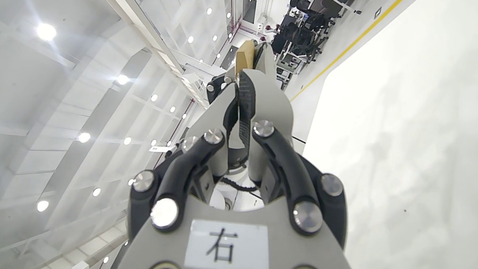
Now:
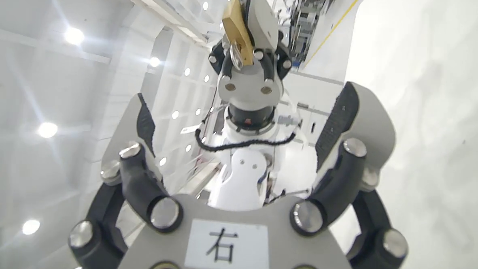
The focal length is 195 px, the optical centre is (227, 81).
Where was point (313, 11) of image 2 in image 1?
[288, 69]
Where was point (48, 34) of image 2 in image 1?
[21, 22]
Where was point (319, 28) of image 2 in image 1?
[290, 85]
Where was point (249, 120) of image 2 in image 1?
moved
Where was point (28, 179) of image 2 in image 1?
out of view
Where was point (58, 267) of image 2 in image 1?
out of view
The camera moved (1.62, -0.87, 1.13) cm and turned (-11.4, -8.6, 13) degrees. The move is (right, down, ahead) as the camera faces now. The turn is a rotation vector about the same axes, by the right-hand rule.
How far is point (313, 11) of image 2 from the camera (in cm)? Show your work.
Match in image 1: (288, 69)
Lens distortion: small
With the camera's turn undone = (288, 69) rotated by (11.4, 8.6, -13) degrees = (316, 9)
Parallax in x = 316 - 313 = 3 px, too small to triangulate
Estimated depth ≈ 577.1 cm
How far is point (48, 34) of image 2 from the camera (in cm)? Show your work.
Match in image 1: (21, 22)
Lens distortion: too large to triangulate
Estimated depth ≈ 296.7 cm
